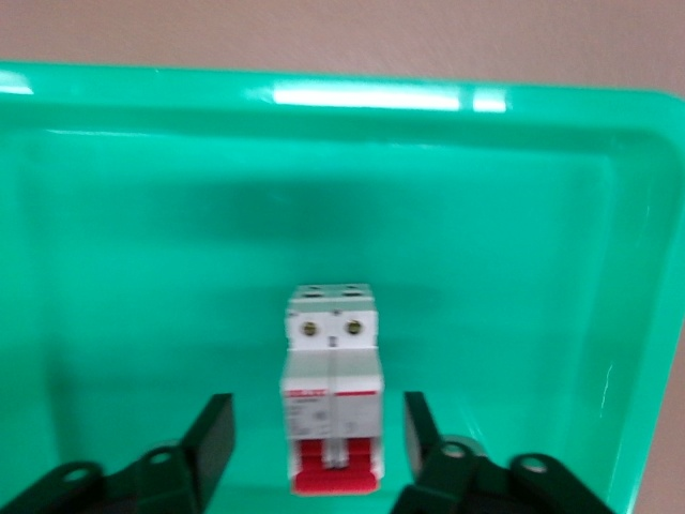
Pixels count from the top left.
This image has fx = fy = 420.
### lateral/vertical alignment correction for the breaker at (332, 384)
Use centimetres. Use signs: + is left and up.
(-0.6, 1.6)

